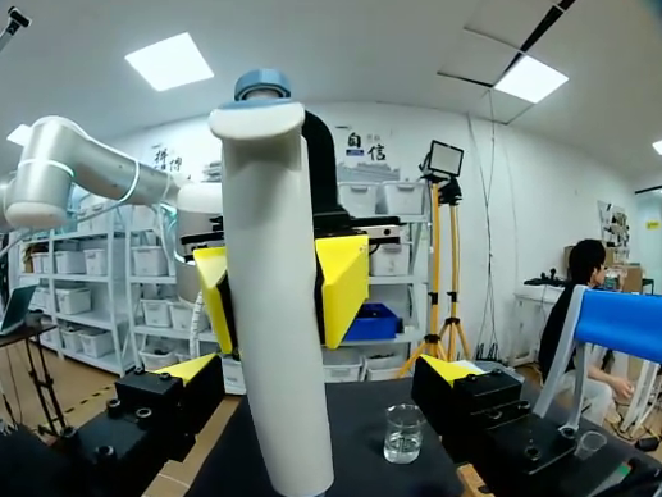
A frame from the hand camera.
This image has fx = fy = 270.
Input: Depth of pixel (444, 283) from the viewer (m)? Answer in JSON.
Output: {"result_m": 2.26}
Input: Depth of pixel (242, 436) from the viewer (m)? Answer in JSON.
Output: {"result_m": 0.37}
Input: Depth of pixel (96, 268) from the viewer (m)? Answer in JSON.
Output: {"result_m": 1.71}
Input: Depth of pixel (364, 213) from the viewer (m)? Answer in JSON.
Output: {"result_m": 1.86}
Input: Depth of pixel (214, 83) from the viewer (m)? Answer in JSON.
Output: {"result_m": 1.92}
